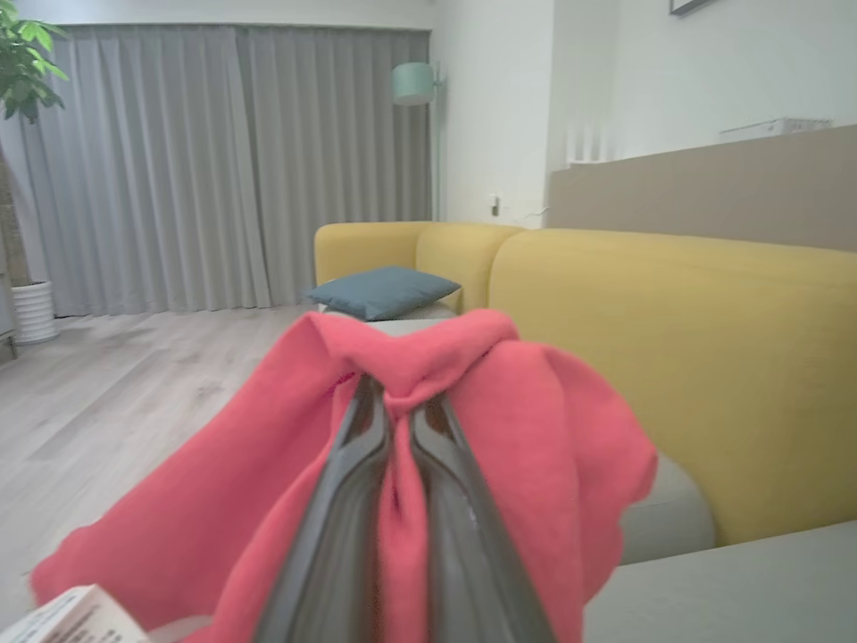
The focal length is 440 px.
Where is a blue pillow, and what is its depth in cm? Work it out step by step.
Location: (384, 289)
Edge pixels: (325, 306), (451, 280)
Apparent span = √((451 − 325)² + (306 − 280)²) = 129 px
Physical span ≈ 52.8 cm
Distance = focal length × physical span ÷ apparent span = 440 × 52.8 ÷ 129 = 180.1 cm
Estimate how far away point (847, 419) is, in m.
0.556
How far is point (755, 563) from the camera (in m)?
0.458
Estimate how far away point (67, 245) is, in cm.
325.9
